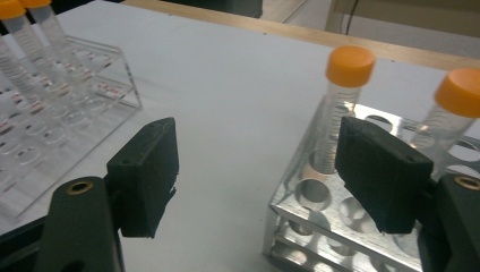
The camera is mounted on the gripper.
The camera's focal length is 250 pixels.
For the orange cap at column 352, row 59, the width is 1.9 cm.
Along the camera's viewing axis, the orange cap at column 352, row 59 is 11.3 cm out.
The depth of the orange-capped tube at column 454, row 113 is 10.1 cm.
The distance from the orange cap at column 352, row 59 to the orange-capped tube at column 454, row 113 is 4.7 cm.
